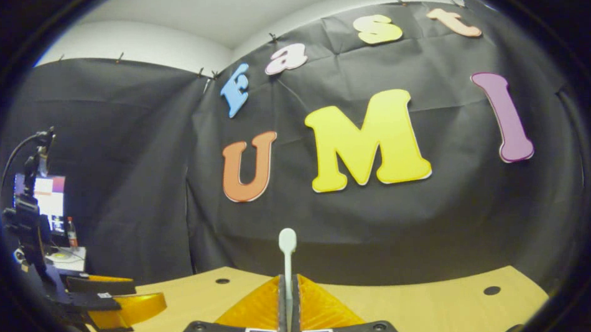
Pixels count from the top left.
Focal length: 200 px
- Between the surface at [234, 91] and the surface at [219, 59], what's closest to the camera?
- the surface at [234, 91]
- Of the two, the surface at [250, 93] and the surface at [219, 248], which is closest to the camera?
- the surface at [219, 248]
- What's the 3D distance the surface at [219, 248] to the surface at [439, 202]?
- 89.8 cm
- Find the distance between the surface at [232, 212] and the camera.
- 79.5 cm
